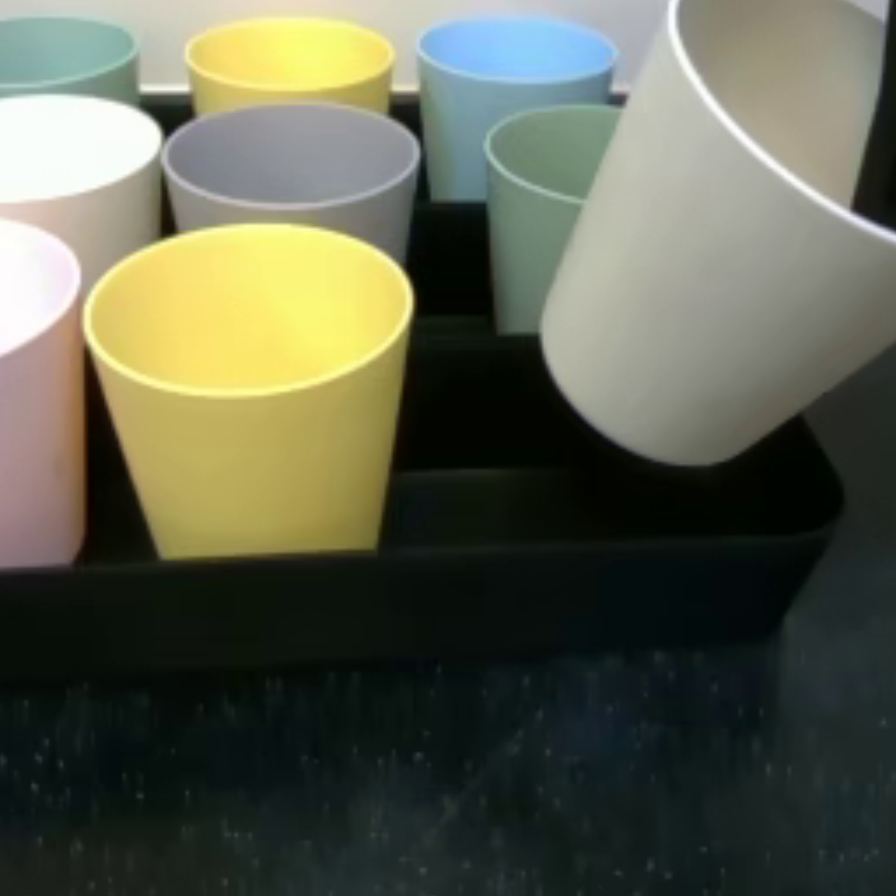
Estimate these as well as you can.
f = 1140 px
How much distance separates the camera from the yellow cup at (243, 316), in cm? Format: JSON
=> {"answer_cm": 30}
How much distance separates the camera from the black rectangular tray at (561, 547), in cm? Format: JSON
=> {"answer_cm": 26}
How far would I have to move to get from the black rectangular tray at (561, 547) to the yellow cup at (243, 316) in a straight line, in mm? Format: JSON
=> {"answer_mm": 103}
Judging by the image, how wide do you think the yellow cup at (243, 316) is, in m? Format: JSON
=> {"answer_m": 0.06}
